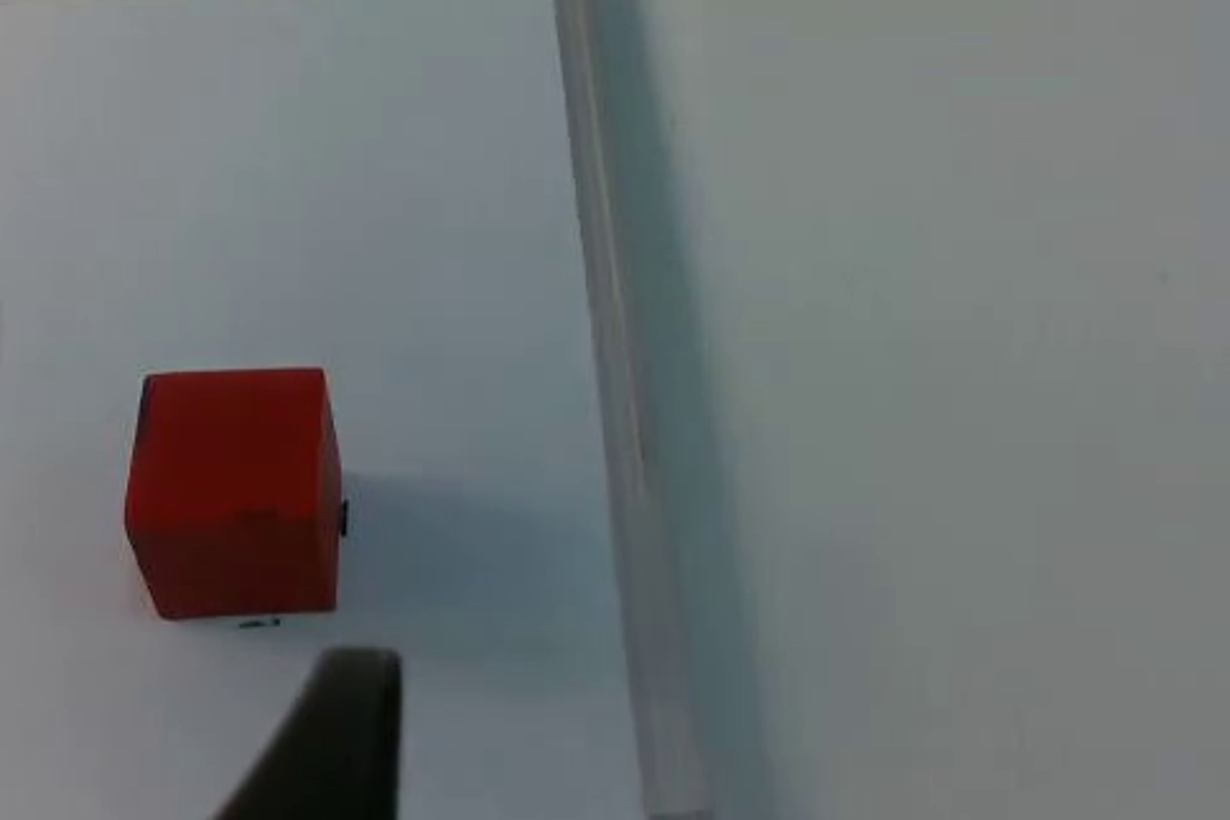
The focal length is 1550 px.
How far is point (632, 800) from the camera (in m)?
0.39
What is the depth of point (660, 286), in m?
0.51
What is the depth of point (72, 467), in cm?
46.6
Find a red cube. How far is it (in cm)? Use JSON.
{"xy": [235, 464], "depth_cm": 39.3}
